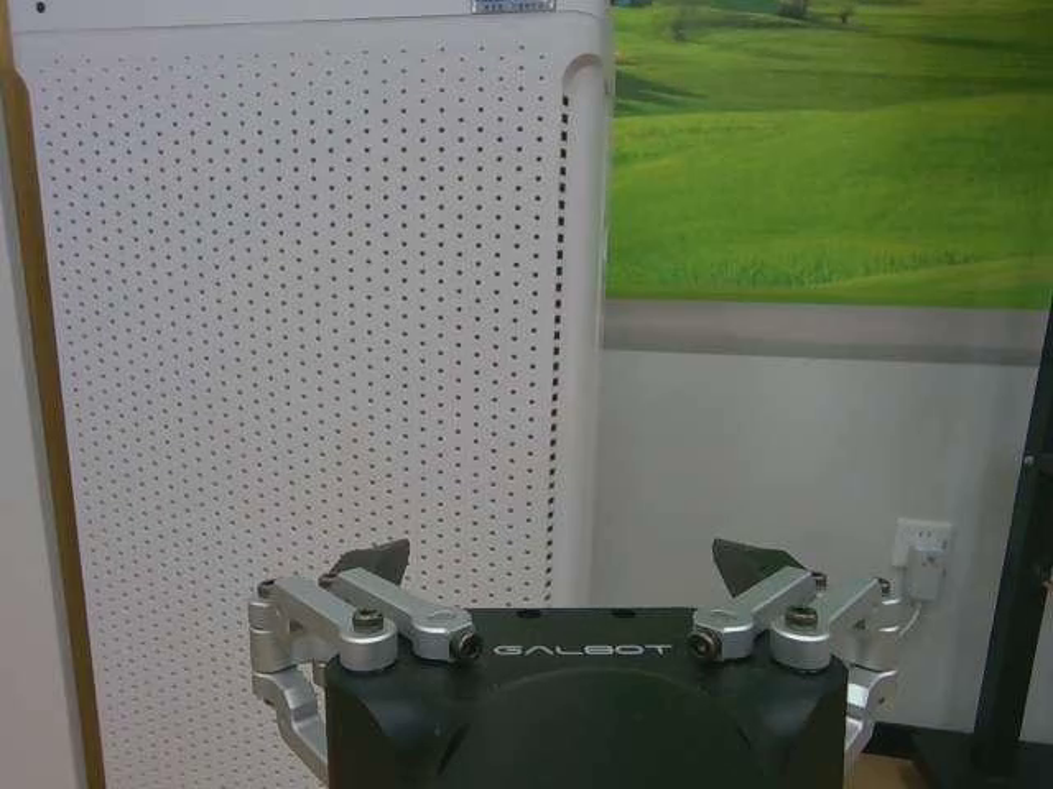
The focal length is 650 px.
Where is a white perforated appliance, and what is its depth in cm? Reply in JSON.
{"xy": [323, 209], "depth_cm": 57.3}
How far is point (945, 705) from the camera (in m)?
1.081
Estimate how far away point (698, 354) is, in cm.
104.8
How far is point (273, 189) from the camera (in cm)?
57.8
